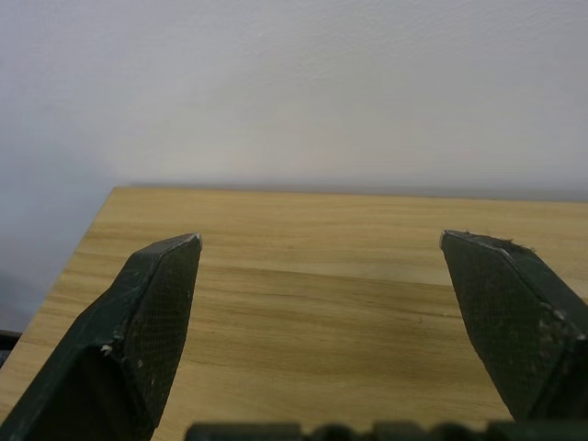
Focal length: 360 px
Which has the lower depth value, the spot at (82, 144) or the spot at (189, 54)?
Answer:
When the spot at (82, 144) and the spot at (189, 54) are compared by distance to the camera, the closer is the spot at (189, 54).
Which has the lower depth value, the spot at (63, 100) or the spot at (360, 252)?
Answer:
When the spot at (63, 100) and the spot at (360, 252) are compared by distance to the camera, the closer is the spot at (360, 252).
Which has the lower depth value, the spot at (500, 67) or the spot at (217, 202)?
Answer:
When the spot at (500, 67) and the spot at (217, 202) are compared by distance to the camera, the closer is the spot at (500, 67).
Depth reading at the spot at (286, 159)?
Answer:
The spot at (286, 159) sits 0.235 m from the camera.
